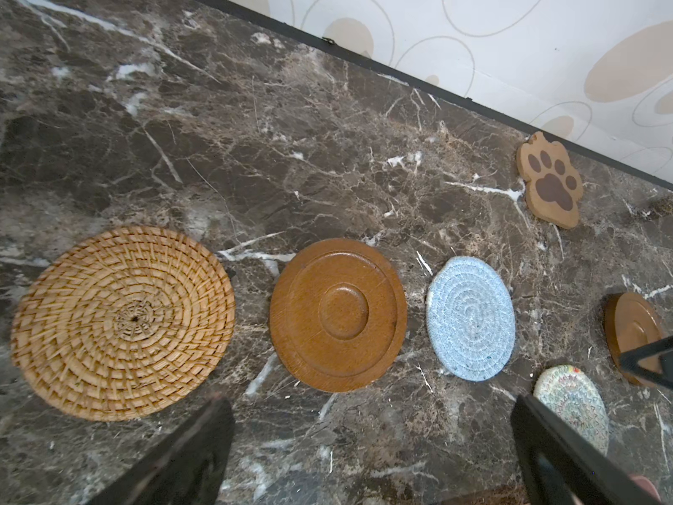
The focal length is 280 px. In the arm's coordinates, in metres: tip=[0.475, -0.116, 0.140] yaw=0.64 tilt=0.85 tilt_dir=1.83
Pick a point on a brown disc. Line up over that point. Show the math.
Brown disc: pixel (339, 296)
Where the gripper would land: (305, 381)
Error right in the image ≈ 0.023 m
Error up in the image ≈ 0.056 m
Image right, in the arm's axes = (cos(yaw), sin(yaw)) = (cos(0.64), sin(0.64)) = (0.802, 0.597)
Image up, in the arm's axes = (-sin(yaw), cos(yaw)) = (-0.597, 0.802)
Move = error right × image right + error up × image up = 0.023 × (0.802, 0.597) + 0.056 × (-0.597, 0.802) = (-0.015, 0.059) m
New position = tip + move = (0.475, -0.116) + (-0.015, 0.059) = (0.460, -0.057) m
Length of the move = √((-0.015)² + 0.059²) = 0.061 m
Lined up already (within 0.02 m)? 0.061 ≥ 0.02, so no
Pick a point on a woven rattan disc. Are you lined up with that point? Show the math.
Woven rattan disc: pixel (122, 328)
Where the gripper would land: (305, 381)
Error right in the image ≈ -0.109 m
Error up in the image ≈ 0.031 m
Image right, in the arm's axes = (cos(yaw), sin(yaw)) = (cos(0.64), sin(0.64)) = (0.802, 0.597)
Image up, in the arm's axes = (-sin(yaw), cos(yaw)) = (-0.597, 0.802)
Move = error right × image right + error up × image up = -0.109 × (0.802, 0.597) + 0.031 × (-0.597, 0.802) = (-0.106, -0.040) m
New position = tip + move = (0.475, -0.116) + (-0.106, -0.040) = (0.369, -0.156) m
Length of the move = √((-0.106)² + (-0.040)²) = 0.113 m
Lined up (within 0.02 m)? 0.113 ≥ 0.02, so no
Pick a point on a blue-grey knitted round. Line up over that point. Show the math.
Blue-grey knitted round: pixel (471, 316)
Where the gripper would land: (305, 381)
Error right in the image ≈ 0.155 m
Error up in the image ≈ 0.046 m
Image right, in the arm's axes = (cos(yaw), sin(yaw)) = (cos(0.64), sin(0.64)) = (0.802, 0.597)
Image up, in the arm's axes = (-sin(yaw), cos(yaw)) = (-0.597, 0.802)
Move = error right × image right + error up × image up = 0.155 × (0.802, 0.597) + 0.046 × (-0.597, 0.802) = (0.097, 0.129) m
New position = tip + move = (0.475, -0.116) + (0.097, 0.129) = (0.572, 0.013) m
Length of the move = √(0.097² + 0.129²) = 0.161 m
Lined up already (within 0.02 m)? 0.161 ≥ 0.02, so no
